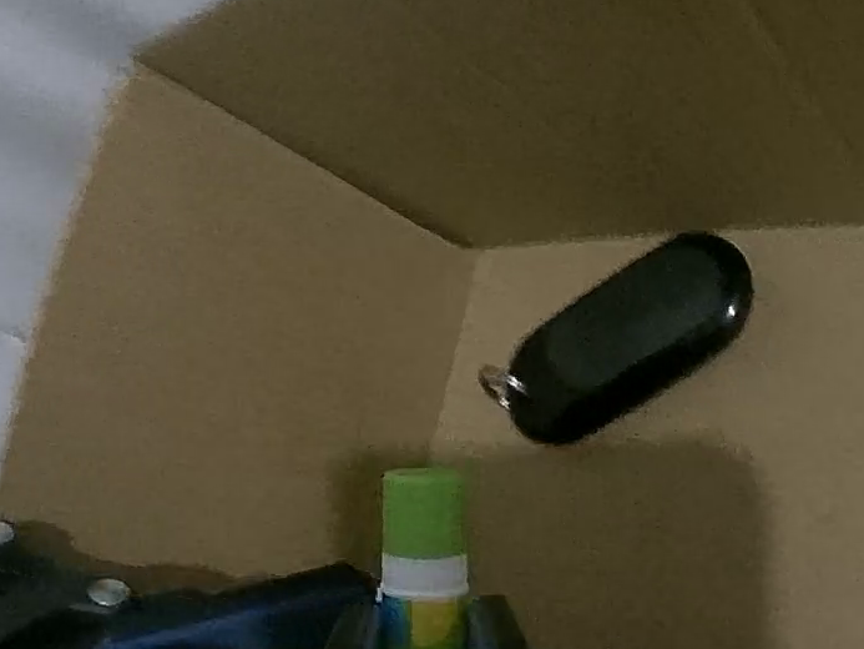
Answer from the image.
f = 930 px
Q: Can I get the width of the black key fob?
A: Approx. 28 mm
Q: How far from the camera would you say the black key fob is?
A: Approx. 199 mm
